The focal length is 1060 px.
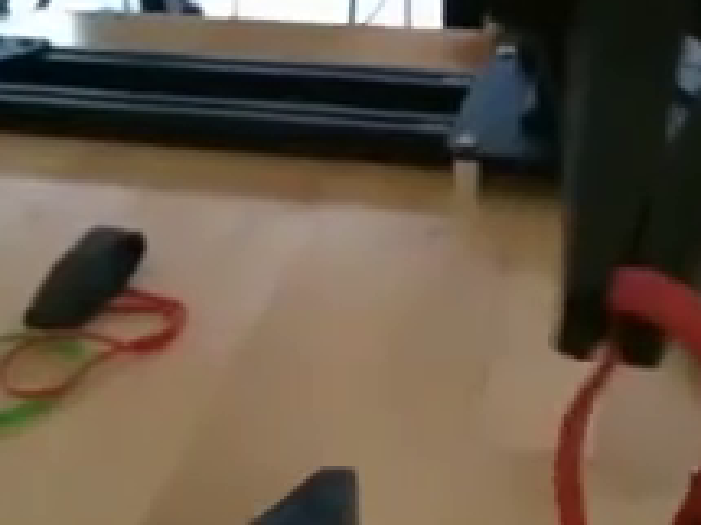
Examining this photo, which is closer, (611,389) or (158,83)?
(611,389)

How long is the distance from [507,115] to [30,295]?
0.239 metres

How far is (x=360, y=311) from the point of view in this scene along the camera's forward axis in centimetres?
43.6

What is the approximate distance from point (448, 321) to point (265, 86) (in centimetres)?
21.9

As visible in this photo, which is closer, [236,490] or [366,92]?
[236,490]

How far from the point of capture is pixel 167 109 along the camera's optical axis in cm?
56.6

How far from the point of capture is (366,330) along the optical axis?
0.425 meters

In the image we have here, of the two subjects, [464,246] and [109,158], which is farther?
[109,158]

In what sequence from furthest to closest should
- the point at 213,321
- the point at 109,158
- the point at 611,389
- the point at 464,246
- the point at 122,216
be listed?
the point at 109,158
the point at 122,216
the point at 464,246
the point at 213,321
the point at 611,389

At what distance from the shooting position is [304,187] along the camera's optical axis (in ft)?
1.722

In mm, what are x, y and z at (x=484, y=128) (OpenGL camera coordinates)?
(65, 64, -512)

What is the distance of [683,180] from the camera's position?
0.340 ft

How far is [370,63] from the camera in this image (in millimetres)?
606

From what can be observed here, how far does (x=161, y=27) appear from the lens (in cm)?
66.3

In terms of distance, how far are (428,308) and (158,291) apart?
0.384 feet

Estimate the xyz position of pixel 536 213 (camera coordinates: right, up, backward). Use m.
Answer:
(0.087, 0.022, -0.492)

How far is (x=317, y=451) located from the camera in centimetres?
36.9

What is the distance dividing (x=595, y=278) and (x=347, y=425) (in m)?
0.277

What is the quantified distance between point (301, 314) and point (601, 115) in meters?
0.333

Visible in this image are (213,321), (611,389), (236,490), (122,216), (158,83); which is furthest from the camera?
(158,83)

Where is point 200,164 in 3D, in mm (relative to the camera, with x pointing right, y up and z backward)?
(-76, 49, -550)

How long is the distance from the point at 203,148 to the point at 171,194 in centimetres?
4.7

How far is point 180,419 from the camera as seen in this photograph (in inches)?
15.25
